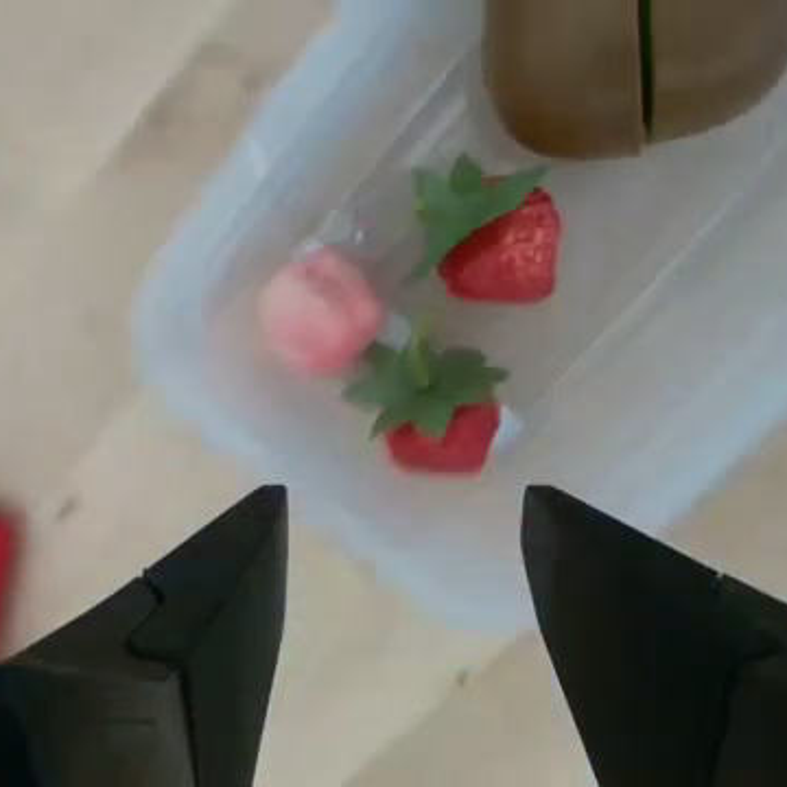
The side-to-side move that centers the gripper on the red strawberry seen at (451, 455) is 0.7 inches to the right.
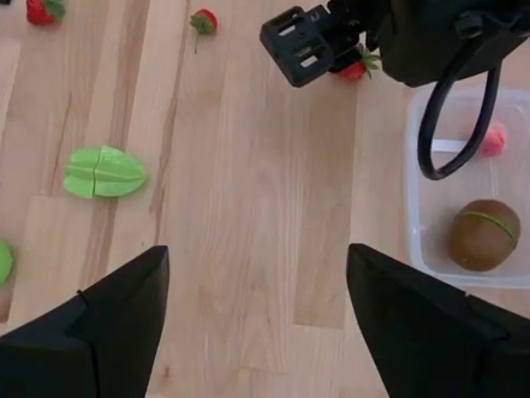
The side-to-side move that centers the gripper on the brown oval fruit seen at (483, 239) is 8.4 inches to the right.
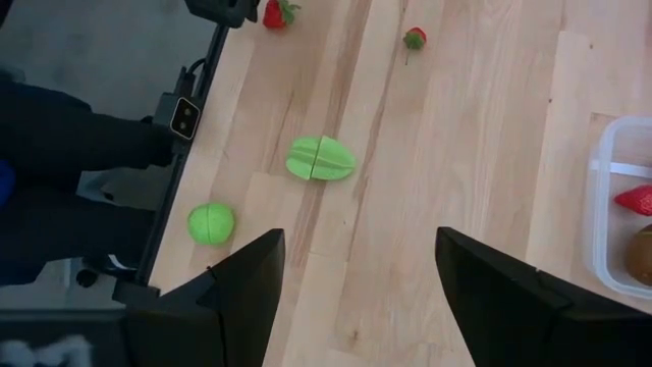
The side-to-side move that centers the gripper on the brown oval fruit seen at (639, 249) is 11.5 inches to the right.
